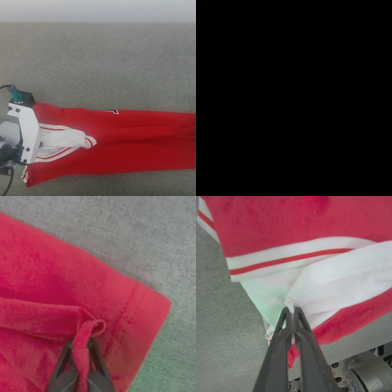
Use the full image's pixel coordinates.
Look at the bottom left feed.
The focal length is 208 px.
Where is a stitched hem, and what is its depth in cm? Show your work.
Position in the image: (130, 312)
Opposite edges: (113, 330), (149, 348)
Apparent size = √((149 - 113)² + (348 - 330)²) = 40 px
True size ≈ 2.2 cm
Distance from the camera = focal length × true size / apparent size = 208 × 2.2 / 40 = 11.4 cm
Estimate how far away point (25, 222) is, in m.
0.110
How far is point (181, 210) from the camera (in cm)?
11.1
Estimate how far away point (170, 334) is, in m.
0.113
